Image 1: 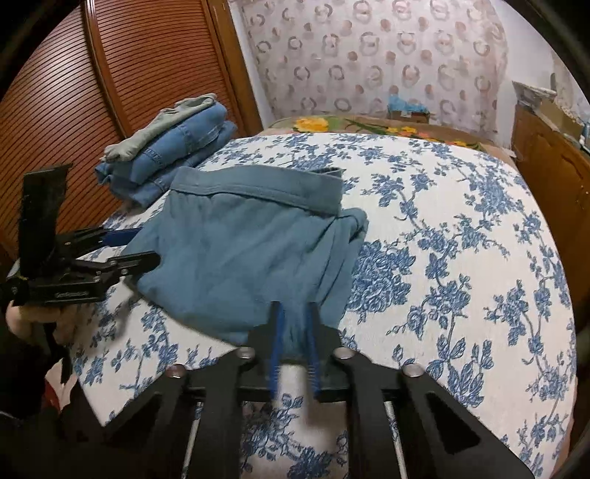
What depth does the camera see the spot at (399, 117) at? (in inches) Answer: 53.4
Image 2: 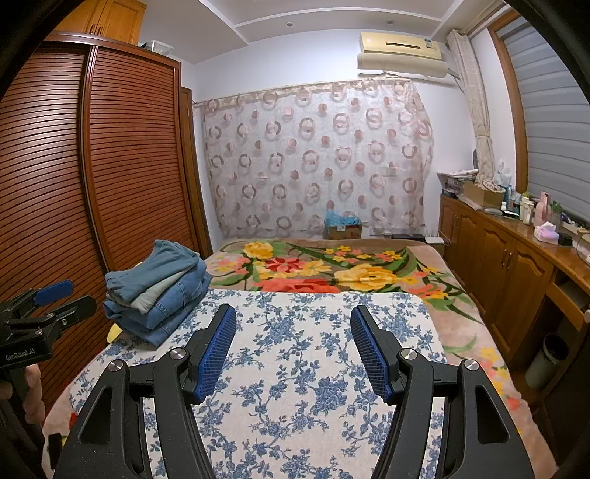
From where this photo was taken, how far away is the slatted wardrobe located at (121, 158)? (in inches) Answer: 32.4
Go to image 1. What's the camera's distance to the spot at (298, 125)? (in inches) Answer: 47.4
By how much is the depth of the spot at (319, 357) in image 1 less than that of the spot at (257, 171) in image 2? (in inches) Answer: 81.6
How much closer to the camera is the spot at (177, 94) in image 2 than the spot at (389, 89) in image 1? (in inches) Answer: 12.1
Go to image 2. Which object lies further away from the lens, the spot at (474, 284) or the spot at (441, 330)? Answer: spot at (474, 284)
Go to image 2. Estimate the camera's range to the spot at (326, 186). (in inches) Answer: 81.4
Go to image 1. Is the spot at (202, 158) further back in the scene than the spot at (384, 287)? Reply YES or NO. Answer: YES.
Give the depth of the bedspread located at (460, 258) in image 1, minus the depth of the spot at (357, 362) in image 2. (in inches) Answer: -6.1
